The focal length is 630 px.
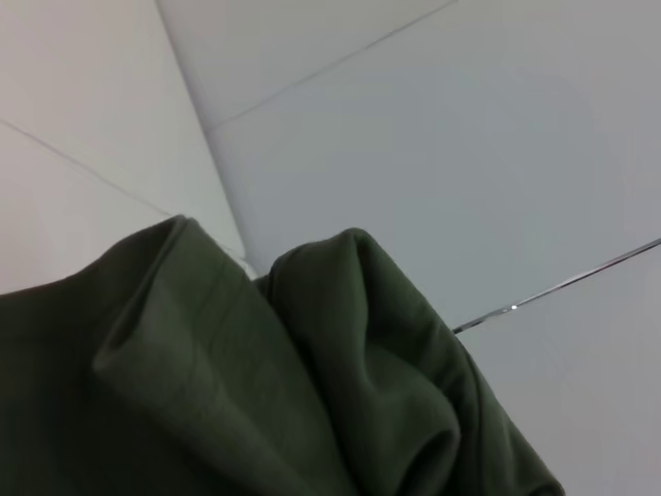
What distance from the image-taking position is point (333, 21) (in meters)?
0.822

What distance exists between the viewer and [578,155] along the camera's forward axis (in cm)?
70.5

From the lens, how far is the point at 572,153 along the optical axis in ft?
2.319

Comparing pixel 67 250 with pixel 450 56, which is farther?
pixel 450 56

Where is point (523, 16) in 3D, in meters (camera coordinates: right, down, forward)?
(0.237, -0.280, 0.755)

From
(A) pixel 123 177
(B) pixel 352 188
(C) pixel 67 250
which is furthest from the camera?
(B) pixel 352 188

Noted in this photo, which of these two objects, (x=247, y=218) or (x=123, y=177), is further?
(x=247, y=218)

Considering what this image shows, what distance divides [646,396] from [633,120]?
29.6 centimetres

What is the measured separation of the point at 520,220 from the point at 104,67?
0.461 m

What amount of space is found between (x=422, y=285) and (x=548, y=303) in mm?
135

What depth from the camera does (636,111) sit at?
0.698m

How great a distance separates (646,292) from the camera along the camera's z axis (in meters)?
0.659

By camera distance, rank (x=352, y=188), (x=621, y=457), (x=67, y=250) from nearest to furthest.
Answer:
(x=67, y=250), (x=621, y=457), (x=352, y=188)

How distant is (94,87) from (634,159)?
1.821ft

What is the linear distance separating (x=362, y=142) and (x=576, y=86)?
0.827 feet

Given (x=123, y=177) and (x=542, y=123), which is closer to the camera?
(x=123, y=177)

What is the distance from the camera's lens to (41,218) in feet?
1.249

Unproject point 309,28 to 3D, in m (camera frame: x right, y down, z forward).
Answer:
(-0.019, -0.293, 0.830)

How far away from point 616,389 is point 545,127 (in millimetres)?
294

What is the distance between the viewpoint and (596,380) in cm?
65.4

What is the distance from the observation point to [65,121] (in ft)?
1.547

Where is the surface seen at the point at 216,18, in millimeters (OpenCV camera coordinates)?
(-148, -322, 872)

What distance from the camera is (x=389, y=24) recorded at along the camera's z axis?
79.9cm
